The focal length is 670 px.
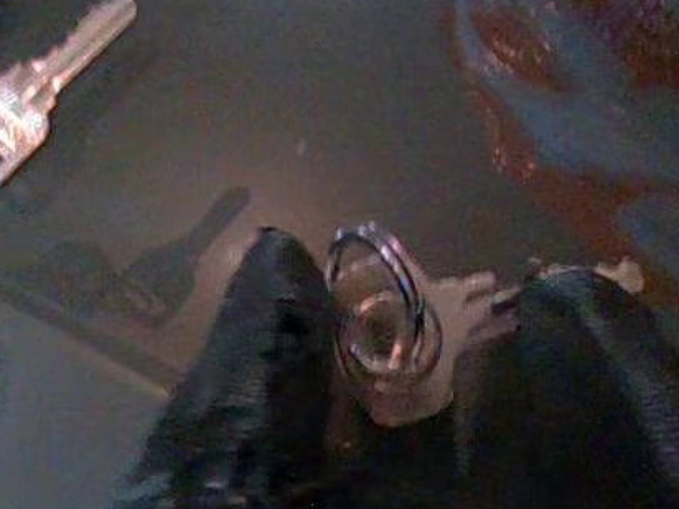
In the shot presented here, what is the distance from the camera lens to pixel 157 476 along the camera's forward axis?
2.48 inches

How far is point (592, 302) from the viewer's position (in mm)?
79

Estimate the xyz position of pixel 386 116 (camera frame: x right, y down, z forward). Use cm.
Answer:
(0.9, -2.6, 12.5)

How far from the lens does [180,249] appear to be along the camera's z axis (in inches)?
4.76

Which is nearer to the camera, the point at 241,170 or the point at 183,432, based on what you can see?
the point at 183,432

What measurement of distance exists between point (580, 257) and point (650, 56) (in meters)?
0.038

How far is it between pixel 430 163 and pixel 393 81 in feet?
0.063

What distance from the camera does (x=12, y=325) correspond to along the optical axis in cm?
11.9

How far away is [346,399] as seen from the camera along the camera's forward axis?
107mm

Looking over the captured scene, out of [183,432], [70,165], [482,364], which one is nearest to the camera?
[183,432]

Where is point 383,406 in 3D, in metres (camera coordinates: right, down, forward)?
(0.007, 0.024, 0.105)

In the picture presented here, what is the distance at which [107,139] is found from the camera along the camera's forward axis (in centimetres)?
13.0

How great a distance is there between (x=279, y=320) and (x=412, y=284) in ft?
0.098

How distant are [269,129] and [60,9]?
5.4 centimetres

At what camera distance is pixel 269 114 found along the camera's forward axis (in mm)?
128

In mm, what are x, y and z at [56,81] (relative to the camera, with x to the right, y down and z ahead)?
(-55, -34, 132)

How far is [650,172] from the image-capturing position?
0.110m

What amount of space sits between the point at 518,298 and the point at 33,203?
0.090 m

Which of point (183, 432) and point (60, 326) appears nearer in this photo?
point (183, 432)

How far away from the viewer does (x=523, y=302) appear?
9.6 cm

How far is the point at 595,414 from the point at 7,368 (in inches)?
3.71

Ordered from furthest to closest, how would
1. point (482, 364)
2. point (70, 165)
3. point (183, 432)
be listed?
point (70, 165) > point (482, 364) > point (183, 432)
